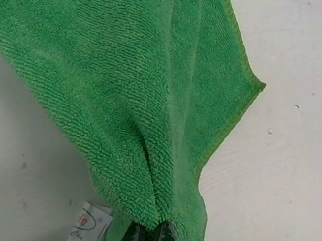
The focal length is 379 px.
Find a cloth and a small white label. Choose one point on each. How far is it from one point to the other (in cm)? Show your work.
Cloth: at (121, 55), depth ≈ 17.9 cm
Small white label: at (88, 225), depth ≈ 21.6 cm
Gap in the image plane ≈ 9.0 cm
Depth gap = 21.6 − 17.9 = 3.7 cm
Distance = √(gap in the image plane² + depth gap²) = √(9.0² + 3.7²) = 9.7 cm
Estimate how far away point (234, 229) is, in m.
0.263
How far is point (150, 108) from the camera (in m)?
0.167
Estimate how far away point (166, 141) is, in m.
0.162
